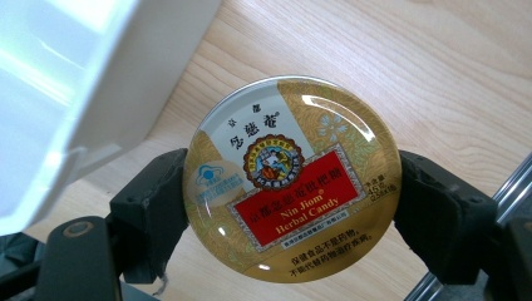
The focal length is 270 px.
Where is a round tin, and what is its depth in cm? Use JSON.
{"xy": [291, 179], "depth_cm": 8.1}
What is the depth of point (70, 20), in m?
0.21
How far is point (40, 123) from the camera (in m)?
0.23
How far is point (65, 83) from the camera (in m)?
0.22
